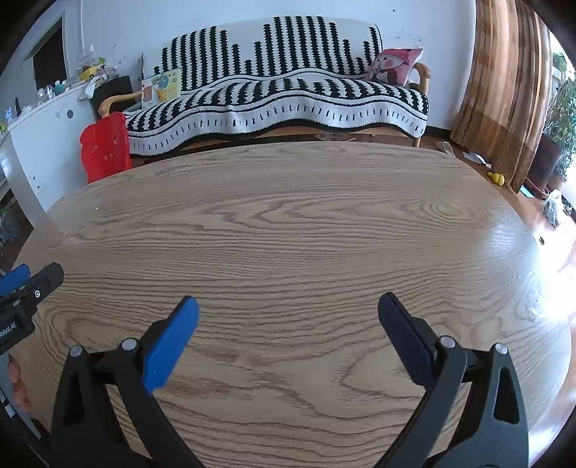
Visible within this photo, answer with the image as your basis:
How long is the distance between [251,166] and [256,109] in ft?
1.931

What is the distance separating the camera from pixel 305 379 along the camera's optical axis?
137 millimetres

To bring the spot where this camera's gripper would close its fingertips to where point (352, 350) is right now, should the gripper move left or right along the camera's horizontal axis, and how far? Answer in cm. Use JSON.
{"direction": "right", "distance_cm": 4.9}

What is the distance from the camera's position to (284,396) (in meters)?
0.129

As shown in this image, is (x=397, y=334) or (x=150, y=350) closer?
(x=150, y=350)

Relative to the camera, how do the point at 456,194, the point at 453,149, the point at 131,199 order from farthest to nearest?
1. the point at 453,149
2. the point at 131,199
3. the point at 456,194

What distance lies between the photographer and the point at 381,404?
0.382 ft

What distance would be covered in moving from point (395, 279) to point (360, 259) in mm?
40

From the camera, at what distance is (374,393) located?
0.124m

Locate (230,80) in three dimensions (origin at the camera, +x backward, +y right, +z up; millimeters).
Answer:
(-1043, -346, 937)

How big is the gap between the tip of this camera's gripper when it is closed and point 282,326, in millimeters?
53

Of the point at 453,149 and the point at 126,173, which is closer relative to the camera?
the point at 126,173

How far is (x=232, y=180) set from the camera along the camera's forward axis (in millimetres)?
318

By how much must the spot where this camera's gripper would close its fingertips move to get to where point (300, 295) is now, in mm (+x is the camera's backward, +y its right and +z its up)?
(-57, 9, -14)

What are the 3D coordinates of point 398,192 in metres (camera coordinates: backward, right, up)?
(-0.280, 0.154, 0.062)

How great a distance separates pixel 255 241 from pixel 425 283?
180 millimetres

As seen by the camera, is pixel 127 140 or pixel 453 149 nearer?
pixel 127 140

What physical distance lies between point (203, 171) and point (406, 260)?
0.331m

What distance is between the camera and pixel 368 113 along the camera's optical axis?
79.3 centimetres

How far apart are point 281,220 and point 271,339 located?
0.134 meters

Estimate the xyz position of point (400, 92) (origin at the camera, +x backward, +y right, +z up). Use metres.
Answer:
(-0.750, 0.510, 0.656)

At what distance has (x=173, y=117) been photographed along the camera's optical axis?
0.755 m

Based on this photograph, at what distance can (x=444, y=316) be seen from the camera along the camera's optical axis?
0.156 m

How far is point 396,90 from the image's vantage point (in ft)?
2.472

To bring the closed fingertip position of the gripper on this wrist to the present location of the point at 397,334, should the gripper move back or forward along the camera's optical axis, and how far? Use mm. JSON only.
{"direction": "back", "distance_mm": 44}

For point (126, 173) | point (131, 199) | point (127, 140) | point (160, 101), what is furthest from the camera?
point (160, 101)

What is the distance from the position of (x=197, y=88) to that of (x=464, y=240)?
1462 mm
